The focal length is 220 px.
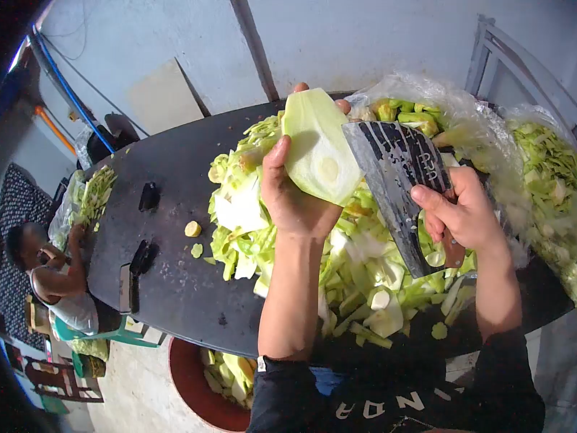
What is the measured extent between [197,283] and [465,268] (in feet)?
1.897

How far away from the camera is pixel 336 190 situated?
0.698 feet

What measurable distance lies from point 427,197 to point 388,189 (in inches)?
1.63

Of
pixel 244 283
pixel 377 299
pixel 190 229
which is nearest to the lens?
pixel 377 299

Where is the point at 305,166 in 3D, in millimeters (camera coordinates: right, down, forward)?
(15, -47, 206)

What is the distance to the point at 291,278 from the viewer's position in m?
0.257

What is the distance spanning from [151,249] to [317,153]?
58.5 cm

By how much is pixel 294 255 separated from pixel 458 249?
203 millimetres

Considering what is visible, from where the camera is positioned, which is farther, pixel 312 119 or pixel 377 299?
pixel 377 299

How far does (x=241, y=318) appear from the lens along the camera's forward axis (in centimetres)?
42.0

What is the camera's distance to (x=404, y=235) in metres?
0.234

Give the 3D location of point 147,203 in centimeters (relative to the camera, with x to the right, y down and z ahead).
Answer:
(-48.0, -4.0, 63.9)

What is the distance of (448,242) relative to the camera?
0.681 ft

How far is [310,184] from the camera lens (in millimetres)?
210

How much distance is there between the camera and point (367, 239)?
359 mm

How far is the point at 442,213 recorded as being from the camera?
176mm

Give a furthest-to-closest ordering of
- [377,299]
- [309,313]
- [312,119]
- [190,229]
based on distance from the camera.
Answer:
[190,229] > [377,299] > [309,313] > [312,119]

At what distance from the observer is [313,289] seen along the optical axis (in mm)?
277

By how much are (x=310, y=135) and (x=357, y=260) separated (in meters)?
0.250

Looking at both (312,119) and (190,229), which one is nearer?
(312,119)

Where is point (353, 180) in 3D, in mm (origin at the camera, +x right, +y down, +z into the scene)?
(64, -36, 210)

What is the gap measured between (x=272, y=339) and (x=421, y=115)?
22.85 inches

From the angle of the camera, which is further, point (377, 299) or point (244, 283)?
point (244, 283)
